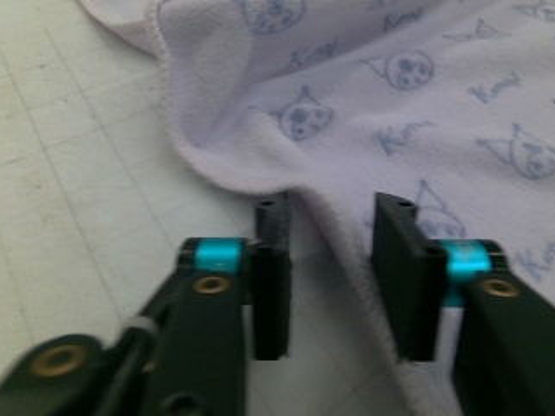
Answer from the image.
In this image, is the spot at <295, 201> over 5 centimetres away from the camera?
yes
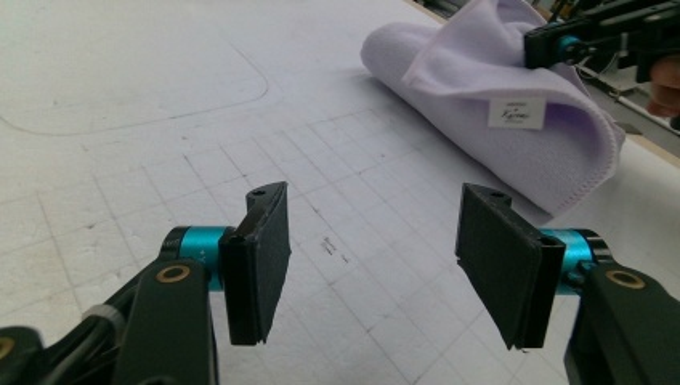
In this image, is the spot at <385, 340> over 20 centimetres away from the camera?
no
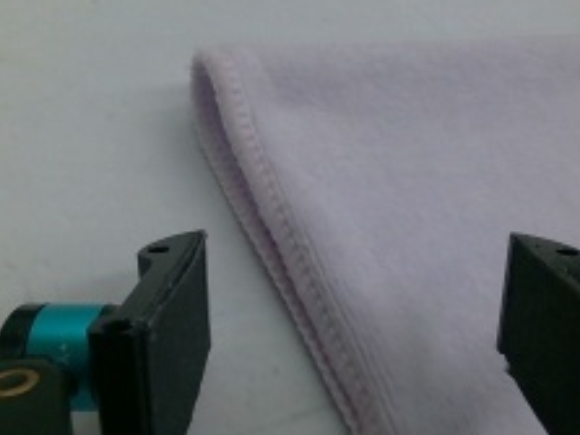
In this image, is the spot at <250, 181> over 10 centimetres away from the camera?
yes
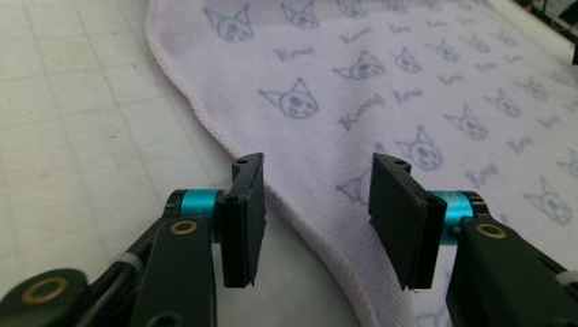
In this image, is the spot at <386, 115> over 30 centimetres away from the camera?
no
